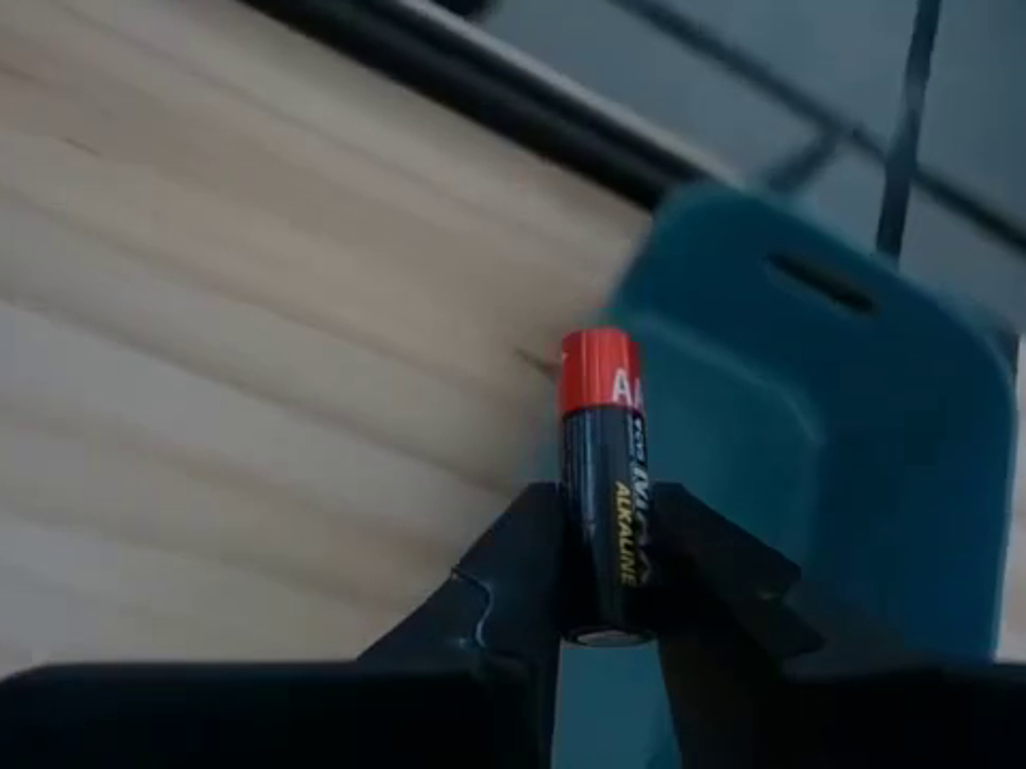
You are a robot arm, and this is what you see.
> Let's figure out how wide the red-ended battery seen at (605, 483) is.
1.2 cm
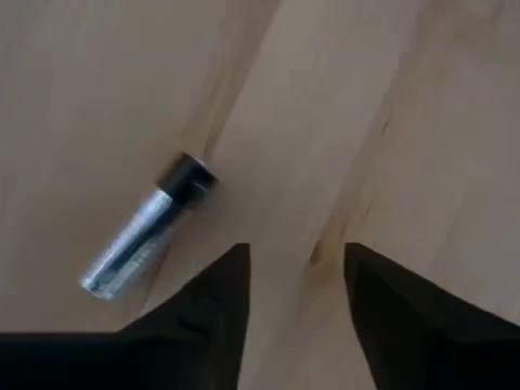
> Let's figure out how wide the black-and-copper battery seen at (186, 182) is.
1.4 cm
